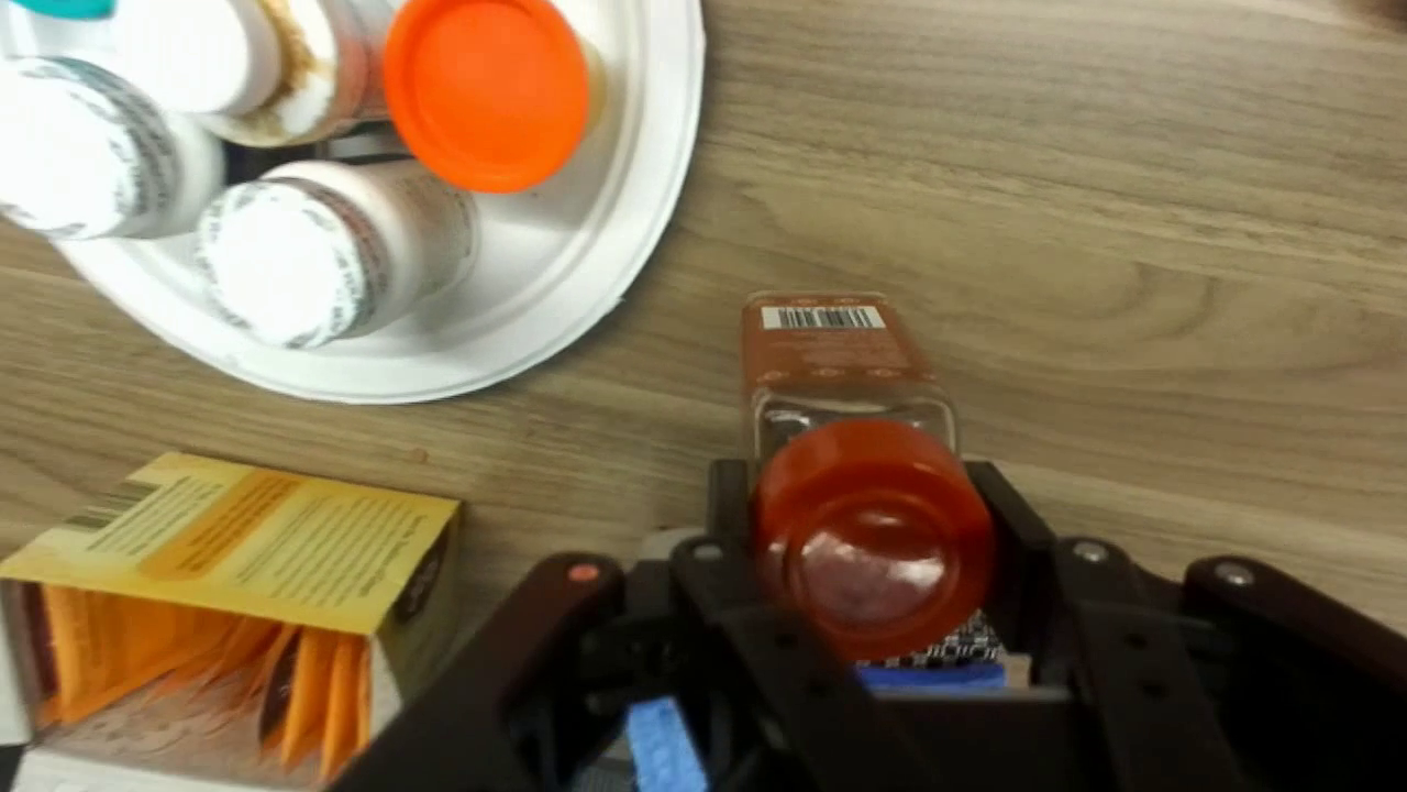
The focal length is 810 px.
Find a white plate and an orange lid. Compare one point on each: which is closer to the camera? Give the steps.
White plate: pixel (574, 232), depth ≈ 25.5 cm
Orange lid: pixel (486, 62), depth ≈ 19.8 cm
Comparison: 19.8 < 25.5
Closer to the camera: orange lid
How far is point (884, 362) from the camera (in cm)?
17.1
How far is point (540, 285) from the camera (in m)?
0.259
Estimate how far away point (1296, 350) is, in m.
0.268
